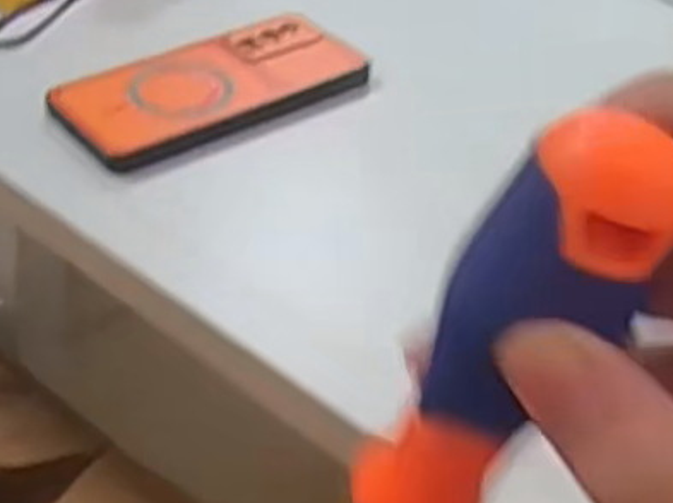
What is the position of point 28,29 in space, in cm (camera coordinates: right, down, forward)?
(-18.3, -13.1, 61.9)

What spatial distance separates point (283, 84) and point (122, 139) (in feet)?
0.314

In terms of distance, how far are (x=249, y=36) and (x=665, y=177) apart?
443 mm

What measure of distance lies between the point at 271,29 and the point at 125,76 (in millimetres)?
93

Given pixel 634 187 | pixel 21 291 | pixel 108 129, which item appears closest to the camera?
pixel 634 187

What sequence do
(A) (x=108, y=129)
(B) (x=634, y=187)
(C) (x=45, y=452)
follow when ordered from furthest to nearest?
(C) (x=45, y=452) > (A) (x=108, y=129) > (B) (x=634, y=187)

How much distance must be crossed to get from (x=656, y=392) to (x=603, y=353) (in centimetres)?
1.0

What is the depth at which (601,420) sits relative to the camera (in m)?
0.180

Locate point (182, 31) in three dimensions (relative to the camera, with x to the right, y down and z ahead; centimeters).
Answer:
(-9.9, -14.2, 67.9)

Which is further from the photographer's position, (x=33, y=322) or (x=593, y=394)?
(x=33, y=322)

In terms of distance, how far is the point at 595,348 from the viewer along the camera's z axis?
0.181 m

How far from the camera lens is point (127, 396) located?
38.17 inches

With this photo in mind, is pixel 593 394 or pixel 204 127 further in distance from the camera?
pixel 204 127

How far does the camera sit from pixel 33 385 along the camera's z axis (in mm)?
741

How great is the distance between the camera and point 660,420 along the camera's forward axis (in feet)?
0.586

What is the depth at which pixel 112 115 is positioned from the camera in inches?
20.87

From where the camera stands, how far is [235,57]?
0.581 m

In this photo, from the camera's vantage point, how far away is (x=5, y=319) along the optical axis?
35.78 inches

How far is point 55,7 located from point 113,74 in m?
0.113

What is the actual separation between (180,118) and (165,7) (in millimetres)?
171

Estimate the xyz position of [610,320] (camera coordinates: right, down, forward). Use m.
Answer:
(0.047, 0.012, 0.192)

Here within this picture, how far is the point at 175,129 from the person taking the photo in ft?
1.728

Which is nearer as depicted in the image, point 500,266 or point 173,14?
point 500,266
